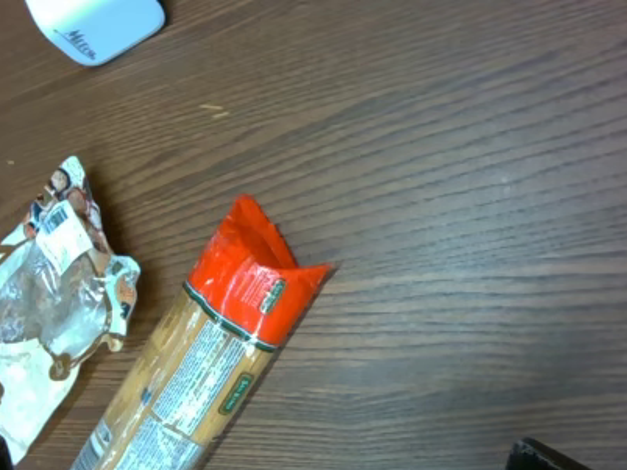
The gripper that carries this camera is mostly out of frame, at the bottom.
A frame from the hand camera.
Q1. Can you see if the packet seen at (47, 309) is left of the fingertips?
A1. Yes.

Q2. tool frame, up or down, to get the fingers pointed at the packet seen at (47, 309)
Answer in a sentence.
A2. It's down in the gripper's frame.

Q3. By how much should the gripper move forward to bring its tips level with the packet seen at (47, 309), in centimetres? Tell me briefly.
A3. About 28.1 cm along the axis.

